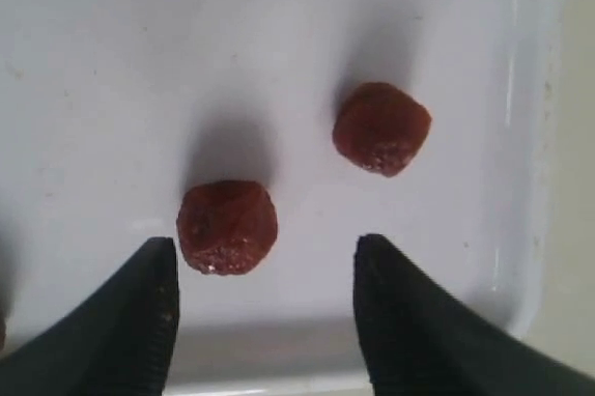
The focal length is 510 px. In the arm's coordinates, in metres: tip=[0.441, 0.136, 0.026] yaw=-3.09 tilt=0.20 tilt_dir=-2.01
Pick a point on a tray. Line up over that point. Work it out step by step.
Tray: pixel (133, 52)
Spot straight below the gripper: (258, 241)
Error right in the image ≈ -0.036 m
Error up in the image ≈ 0.049 m
Image right, in the arm's axes = (cos(yaw), sin(yaw)) = (cos(-3.09), sin(-3.09)) = (-0.999, -0.052)
Image up, in the arm's axes = (-sin(yaw), cos(yaw)) = (0.052, -0.999)
Move = error right × image right + error up × image up = -0.036 × (-0.999, -0.052) + 0.049 × (0.052, -0.999) = (0.039, -0.047) m
Target = tip + move = (0.441, 0.136) + (0.039, -0.047) = (0.480, 0.089) m
Length of the move = √(0.039² + (-0.047)²) = 0.061 m
Lined up already (within 0.02 m)? 0.061 ≥ 0.02, so no
